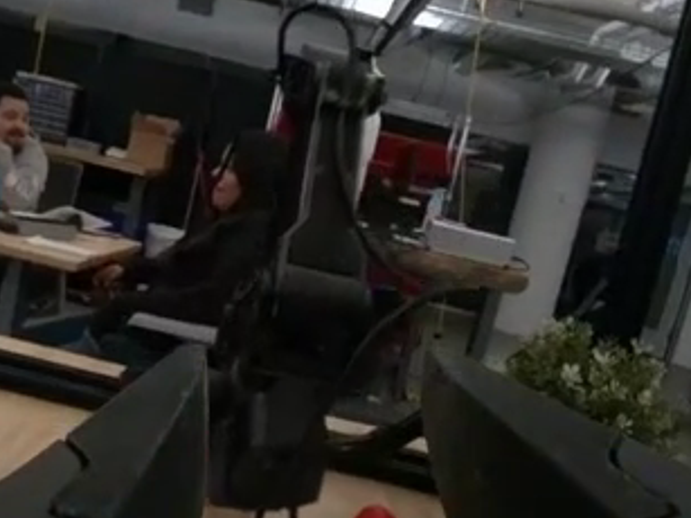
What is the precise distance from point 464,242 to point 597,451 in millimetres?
2640

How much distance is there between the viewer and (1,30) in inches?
189.06

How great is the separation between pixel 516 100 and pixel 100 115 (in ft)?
9.615

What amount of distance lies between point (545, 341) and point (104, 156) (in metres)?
4.773

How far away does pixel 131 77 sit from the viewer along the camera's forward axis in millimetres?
5069

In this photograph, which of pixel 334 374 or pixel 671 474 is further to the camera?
pixel 334 374

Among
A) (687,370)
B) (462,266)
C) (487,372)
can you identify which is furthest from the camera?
(687,370)

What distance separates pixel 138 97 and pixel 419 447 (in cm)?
471.4

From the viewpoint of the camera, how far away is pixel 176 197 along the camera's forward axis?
5210 millimetres

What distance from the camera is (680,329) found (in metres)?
5.303

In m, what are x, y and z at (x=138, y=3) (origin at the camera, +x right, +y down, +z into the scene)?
(-1.475, -1.821, 5.039)

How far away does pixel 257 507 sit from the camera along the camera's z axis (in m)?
0.499

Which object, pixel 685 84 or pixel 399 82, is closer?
pixel 685 84

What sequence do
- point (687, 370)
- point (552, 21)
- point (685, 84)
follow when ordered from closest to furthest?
1. point (685, 84)
2. point (552, 21)
3. point (687, 370)

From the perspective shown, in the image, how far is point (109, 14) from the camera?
500.0cm

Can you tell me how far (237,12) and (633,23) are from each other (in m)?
2.565

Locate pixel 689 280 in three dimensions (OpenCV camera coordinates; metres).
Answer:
(2.324, 0.146, 5.297)

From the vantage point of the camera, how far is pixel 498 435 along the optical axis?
0.083m

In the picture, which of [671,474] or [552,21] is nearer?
[671,474]

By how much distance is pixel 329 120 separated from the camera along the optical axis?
0.553 meters

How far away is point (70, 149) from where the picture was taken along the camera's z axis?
16.181ft

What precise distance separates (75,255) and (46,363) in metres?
1.387

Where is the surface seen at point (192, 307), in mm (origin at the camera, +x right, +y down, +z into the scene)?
(-405, 127, 1887)
